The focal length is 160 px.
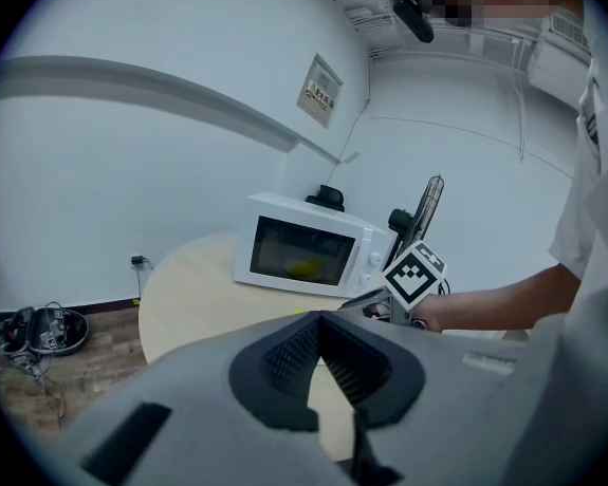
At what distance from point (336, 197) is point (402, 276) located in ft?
5.168

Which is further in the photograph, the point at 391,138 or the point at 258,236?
the point at 391,138

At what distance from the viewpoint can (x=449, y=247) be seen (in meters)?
1.067

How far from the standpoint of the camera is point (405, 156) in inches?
50.29

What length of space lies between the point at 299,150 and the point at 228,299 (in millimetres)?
1350

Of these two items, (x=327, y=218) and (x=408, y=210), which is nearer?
(x=327, y=218)

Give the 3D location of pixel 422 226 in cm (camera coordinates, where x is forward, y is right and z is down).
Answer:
(94.2, 82.6, -10.8)

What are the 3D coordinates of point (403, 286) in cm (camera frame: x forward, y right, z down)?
(18.8, 13.2, 6.1)

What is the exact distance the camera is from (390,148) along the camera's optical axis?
1.360 metres

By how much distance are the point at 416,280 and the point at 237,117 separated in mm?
1311

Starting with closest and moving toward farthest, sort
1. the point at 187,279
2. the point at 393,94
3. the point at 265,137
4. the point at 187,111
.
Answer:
the point at 187,279
the point at 187,111
the point at 265,137
the point at 393,94

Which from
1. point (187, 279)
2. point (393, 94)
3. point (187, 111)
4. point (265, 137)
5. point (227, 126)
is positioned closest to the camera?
point (187, 279)

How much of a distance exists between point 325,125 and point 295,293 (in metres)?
1.511

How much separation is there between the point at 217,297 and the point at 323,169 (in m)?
1.576

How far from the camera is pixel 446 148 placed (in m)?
1.018

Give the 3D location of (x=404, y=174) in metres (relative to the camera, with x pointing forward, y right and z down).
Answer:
(1.304, 0.976, -0.665)

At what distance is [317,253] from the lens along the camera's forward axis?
44.5 cm

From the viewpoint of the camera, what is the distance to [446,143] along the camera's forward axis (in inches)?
39.67

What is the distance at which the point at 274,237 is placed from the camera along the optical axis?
1.361 ft

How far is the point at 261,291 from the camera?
460 mm

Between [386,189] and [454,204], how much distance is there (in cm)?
65.7

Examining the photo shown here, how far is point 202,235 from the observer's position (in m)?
1.088

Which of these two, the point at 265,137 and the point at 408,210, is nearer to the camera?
the point at 265,137
